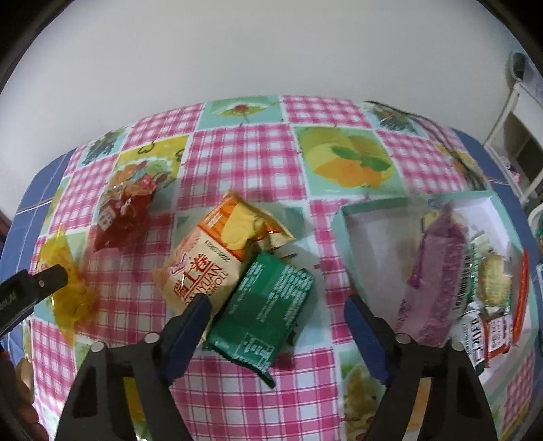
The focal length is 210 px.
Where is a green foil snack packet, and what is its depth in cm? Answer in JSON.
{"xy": [266, 310], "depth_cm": 12.1}
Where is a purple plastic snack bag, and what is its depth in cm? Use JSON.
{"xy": [433, 283], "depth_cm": 8.4}
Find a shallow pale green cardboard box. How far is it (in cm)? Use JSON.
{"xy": [343, 234], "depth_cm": 14.5}
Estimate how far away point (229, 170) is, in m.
0.203
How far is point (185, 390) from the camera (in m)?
0.115
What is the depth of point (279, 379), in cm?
12.3
